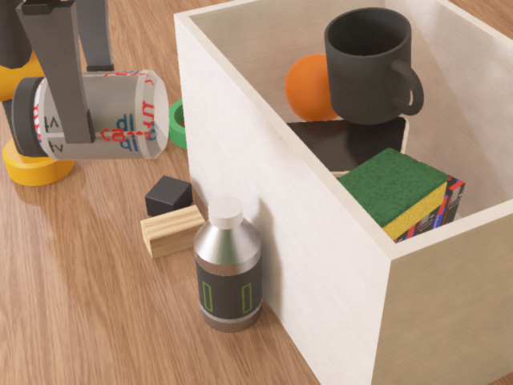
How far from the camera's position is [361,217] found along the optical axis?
1.478ft

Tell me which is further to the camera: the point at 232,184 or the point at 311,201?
the point at 232,184

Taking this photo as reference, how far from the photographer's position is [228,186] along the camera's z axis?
0.686m

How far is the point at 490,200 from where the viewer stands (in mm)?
713

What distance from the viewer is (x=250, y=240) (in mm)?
600

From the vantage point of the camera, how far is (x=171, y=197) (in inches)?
29.92

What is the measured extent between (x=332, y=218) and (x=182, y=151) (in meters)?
0.426

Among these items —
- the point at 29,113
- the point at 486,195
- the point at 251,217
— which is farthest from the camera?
the point at 486,195

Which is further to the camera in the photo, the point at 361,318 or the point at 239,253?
the point at 239,253

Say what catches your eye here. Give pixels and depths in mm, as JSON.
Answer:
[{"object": "sponge", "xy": [396, 190], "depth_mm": 574}]

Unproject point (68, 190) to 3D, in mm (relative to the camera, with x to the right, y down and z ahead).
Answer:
(-226, -2, 818)

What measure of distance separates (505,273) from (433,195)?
0.110m

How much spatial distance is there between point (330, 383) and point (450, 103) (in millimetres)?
326

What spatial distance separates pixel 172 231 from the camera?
71.7cm

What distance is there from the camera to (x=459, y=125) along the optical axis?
72.2 centimetres

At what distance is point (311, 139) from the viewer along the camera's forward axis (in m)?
0.709

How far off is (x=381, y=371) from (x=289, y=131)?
0.192 m

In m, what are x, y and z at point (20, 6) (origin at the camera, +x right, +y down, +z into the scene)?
(-0.134, -0.106, 0.388)
